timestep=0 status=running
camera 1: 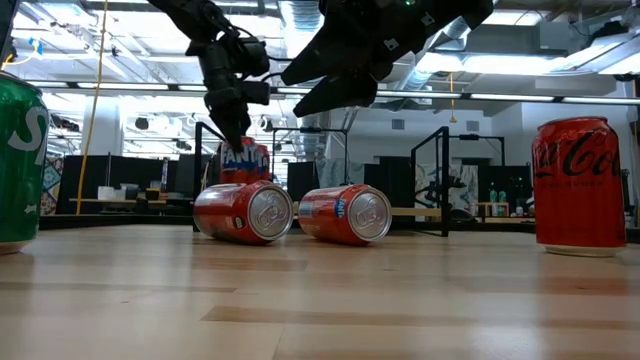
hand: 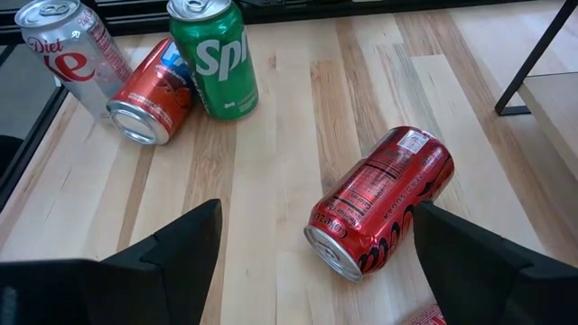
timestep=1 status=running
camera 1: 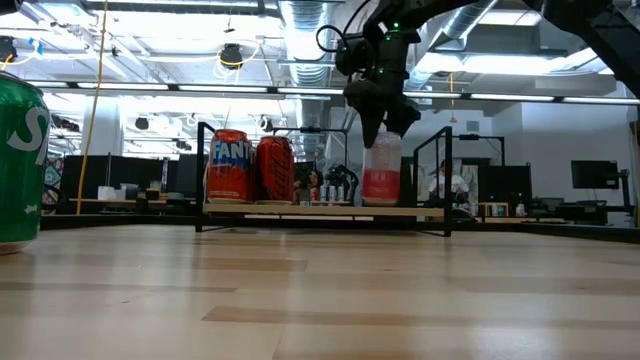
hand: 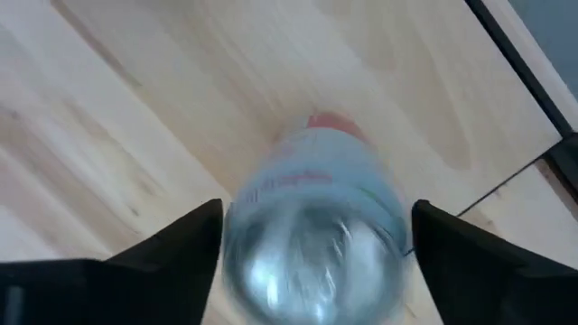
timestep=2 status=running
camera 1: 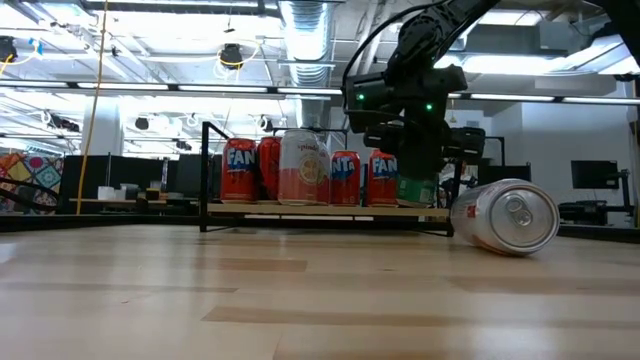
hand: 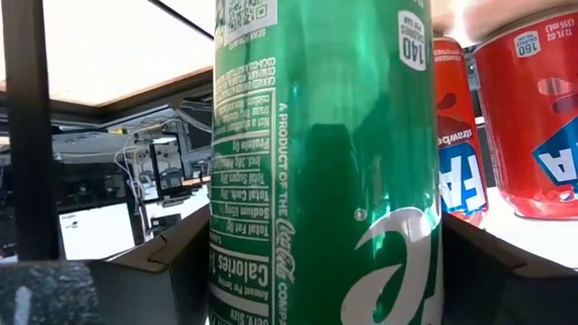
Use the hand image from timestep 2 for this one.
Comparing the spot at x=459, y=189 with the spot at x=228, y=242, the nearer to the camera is the spot at x=228, y=242.
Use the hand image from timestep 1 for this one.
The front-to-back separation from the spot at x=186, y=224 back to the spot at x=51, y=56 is 0.165 m.
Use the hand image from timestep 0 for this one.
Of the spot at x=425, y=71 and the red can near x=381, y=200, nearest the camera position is the red can near x=381, y=200.
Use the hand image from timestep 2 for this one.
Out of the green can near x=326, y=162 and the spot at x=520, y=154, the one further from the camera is the spot at x=520, y=154.
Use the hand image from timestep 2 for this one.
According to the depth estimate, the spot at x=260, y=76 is 0.071 m from the camera.
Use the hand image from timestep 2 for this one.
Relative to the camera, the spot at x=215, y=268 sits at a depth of 0.075 m.
